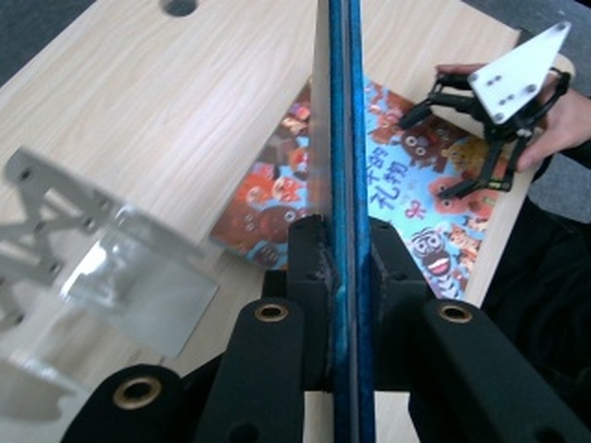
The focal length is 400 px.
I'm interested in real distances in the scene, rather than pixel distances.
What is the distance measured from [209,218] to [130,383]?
1.279ft

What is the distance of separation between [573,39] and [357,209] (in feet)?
6.132

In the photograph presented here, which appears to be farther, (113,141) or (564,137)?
(113,141)

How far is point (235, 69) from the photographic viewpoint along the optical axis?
0.509 meters

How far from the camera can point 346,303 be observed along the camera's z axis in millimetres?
81

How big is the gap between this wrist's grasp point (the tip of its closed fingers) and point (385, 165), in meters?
0.353

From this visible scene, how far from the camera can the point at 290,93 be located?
0.505m

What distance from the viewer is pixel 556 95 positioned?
35.2 cm

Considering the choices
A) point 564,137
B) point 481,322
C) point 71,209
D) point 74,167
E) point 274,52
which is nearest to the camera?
point 481,322

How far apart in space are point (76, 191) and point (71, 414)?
0.226 m

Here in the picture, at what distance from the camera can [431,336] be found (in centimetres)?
6.7

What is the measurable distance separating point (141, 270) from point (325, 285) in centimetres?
37.4

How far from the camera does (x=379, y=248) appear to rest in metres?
0.088

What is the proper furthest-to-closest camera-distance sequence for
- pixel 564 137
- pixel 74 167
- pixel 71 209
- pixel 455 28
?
pixel 455 28, pixel 74 167, pixel 564 137, pixel 71 209

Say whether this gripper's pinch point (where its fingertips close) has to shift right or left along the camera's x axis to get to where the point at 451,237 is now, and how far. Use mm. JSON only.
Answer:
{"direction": "right", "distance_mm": 155}

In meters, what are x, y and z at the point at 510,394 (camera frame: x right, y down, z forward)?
(0.029, 0.023, 0.052)

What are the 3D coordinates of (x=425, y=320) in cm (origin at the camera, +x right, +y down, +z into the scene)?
(2.3, 1.7, 7.0)

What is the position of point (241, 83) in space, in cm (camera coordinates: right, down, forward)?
(-6.8, -17.3, 50.3)

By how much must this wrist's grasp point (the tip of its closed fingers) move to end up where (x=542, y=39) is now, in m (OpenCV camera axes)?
(0.194, -0.159, 0.216)

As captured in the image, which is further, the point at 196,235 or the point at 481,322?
the point at 196,235

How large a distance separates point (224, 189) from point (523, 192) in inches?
14.37

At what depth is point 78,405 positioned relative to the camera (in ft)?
1.215

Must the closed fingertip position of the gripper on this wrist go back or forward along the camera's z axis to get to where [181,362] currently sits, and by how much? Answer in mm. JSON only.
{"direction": "forward", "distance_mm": 279}

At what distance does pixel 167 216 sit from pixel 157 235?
0.145 m

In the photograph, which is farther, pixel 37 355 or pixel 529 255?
pixel 529 255

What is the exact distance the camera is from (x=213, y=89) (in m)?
0.496

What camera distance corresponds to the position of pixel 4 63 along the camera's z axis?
1.214 meters
